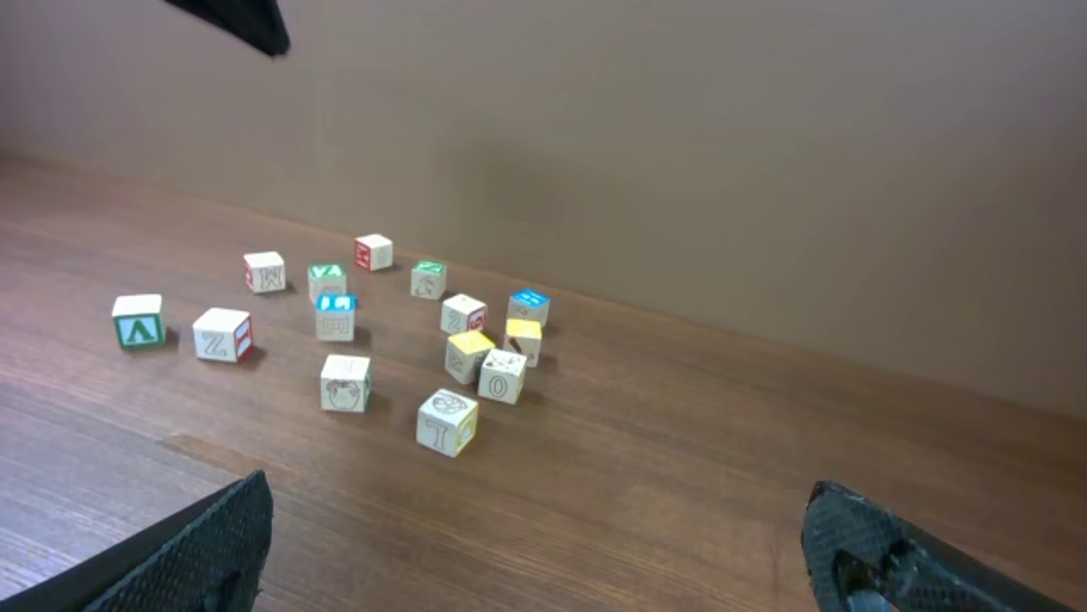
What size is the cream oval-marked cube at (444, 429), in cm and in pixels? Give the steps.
Real size ~ 4.0 cm
Endpoints: (437, 451), (456, 393)
Apparent size = sqrt((456 - 437)**2 + (451 - 393)**2) = 61 px
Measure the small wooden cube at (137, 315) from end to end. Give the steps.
Real size ~ 4.0 cm
Endpoints: (136, 296), (141, 347)
Apparent size = sqrt((141 - 136)**2 + (347 - 296)**2) = 51 px
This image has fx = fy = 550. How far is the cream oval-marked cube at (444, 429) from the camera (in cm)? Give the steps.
Distance from the camera = focal length * real size / apparent size = 550 * 4.0 / 61 = 36.1 cm
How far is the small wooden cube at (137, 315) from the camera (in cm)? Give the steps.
Distance from the camera = focal length * real size / apparent size = 550 * 4.0 / 51 = 43.1 cm
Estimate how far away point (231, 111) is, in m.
0.681
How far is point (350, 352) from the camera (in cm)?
45.9
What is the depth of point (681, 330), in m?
0.588
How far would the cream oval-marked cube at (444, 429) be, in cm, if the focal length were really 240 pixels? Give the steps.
Distance from the camera = focal length * real size / apparent size = 240 * 4.0 / 61 = 15.7 cm
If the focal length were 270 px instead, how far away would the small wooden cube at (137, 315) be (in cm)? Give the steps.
Distance from the camera = focal length * real size / apparent size = 270 * 4.0 / 51 = 21.2 cm
